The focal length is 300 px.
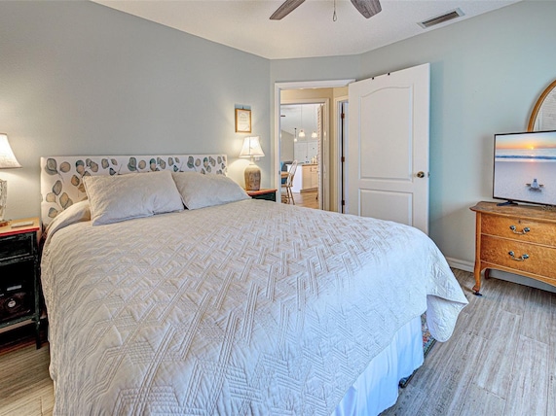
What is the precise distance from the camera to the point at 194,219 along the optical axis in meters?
2.03

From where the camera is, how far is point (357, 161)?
3960 mm

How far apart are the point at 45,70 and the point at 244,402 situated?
2726 mm

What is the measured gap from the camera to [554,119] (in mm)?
2593

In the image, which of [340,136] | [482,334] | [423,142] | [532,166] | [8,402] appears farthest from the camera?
[340,136]

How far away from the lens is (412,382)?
1.65 meters

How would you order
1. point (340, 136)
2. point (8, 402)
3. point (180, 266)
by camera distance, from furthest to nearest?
1. point (340, 136)
2. point (8, 402)
3. point (180, 266)

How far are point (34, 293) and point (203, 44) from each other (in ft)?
9.23

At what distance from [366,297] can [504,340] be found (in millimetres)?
1491

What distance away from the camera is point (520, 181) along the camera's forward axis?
103 inches

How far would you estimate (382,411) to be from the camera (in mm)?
1394

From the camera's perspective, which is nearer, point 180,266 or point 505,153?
point 180,266

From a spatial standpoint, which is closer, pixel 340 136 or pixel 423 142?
pixel 423 142

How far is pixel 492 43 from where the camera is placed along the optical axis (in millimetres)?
2945

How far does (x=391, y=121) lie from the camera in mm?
3541

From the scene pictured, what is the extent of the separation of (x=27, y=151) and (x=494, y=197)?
3.89 metres

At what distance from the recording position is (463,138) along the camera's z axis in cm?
318

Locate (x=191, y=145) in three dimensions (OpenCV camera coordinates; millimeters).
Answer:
(-935, -674, 3221)

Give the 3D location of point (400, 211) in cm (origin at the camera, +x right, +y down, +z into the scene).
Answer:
(142, 4, 360)

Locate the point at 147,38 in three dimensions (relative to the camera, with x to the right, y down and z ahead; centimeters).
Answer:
(-123, -160, 280)

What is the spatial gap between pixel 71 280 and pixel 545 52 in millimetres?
3774

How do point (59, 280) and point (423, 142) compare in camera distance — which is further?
point (423, 142)

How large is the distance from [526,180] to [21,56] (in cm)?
400
